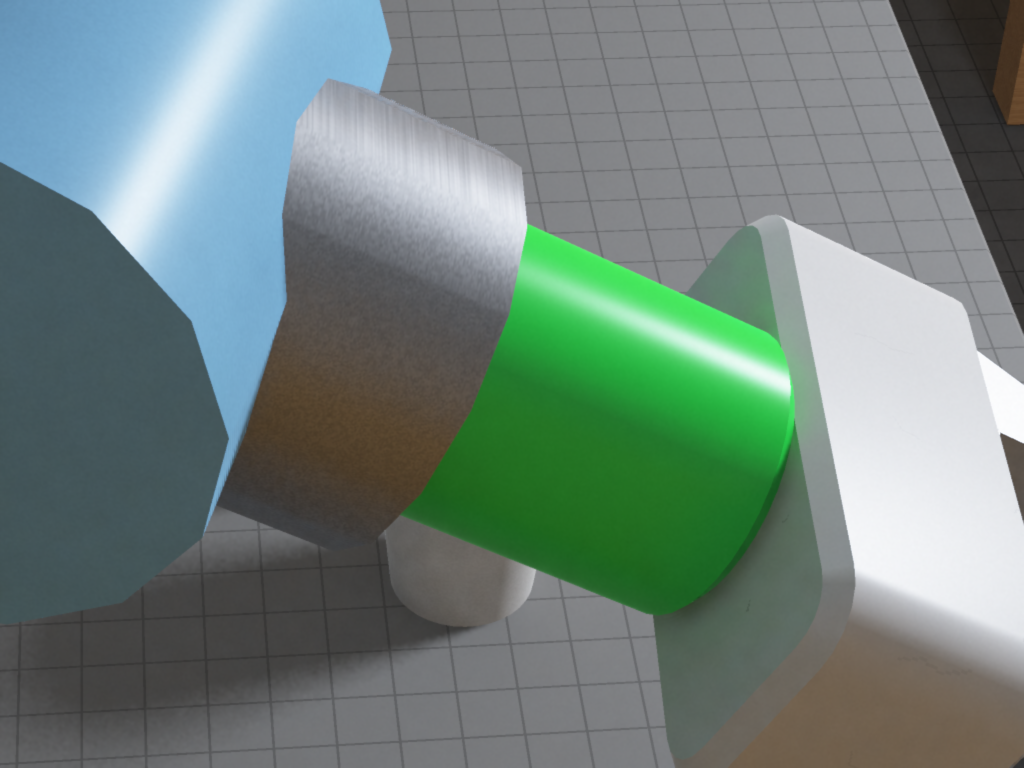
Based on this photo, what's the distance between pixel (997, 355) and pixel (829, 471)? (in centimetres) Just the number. 58.6
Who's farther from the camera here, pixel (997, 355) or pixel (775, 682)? pixel (997, 355)
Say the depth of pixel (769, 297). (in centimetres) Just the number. 48.4
